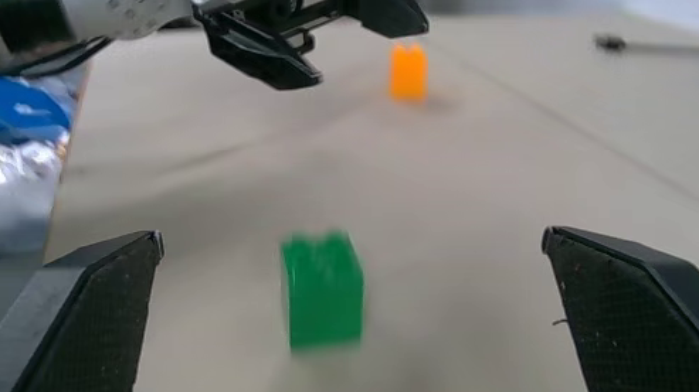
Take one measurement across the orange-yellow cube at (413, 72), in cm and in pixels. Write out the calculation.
Physical span ≈ 3.5 cm
Endpoints: (389, 72), (427, 72)
Span in the image = 427 − 389 = 38 px
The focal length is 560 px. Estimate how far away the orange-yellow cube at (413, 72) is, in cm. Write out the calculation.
Depth = focal length × physical span ÷ span in the image = 560 × 3.5 ÷ 38 = 51.6 cm
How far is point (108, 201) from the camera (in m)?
0.357
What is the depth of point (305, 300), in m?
0.231
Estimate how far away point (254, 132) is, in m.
0.454
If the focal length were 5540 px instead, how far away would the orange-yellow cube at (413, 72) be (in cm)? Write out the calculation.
Depth = focal length × physical span ÷ span in the image = 5540 × 3.5 ÷ 38 = 510.3 cm
